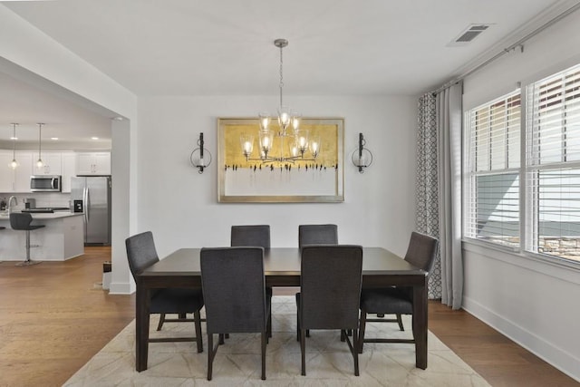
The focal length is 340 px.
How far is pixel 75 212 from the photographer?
25.8ft

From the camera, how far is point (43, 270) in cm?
557

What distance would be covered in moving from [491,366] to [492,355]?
0.66 ft

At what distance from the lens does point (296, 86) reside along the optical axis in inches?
161

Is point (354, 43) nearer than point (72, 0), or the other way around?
point (72, 0)

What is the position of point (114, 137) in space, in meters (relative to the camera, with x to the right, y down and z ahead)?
(-2.27, -0.73, 4.34)

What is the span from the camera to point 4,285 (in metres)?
4.73

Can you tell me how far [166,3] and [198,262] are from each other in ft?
6.32

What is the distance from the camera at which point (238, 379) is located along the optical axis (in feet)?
7.77

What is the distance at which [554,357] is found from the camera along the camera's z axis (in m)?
2.53

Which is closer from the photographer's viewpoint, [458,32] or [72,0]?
[72,0]

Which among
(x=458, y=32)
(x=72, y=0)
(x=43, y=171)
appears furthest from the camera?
(x=43, y=171)

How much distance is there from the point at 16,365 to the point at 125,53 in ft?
8.96

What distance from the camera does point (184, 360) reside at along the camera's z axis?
263 centimetres

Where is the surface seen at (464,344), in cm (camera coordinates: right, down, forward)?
(151, 131, 290)

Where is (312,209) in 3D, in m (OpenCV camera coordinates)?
(0.30, 0.22, 4.54)

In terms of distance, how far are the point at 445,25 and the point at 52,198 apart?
920 cm

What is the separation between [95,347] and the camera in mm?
2855

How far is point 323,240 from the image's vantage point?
3574mm

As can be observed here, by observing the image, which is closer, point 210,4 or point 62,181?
point 210,4

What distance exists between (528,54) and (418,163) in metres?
1.82

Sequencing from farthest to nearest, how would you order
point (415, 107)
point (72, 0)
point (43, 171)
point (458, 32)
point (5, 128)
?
1. point (43, 171)
2. point (5, 128)
3. point (415, 107)
4. point (458, 32)
5. point (72, 0)

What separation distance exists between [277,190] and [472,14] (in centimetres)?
284
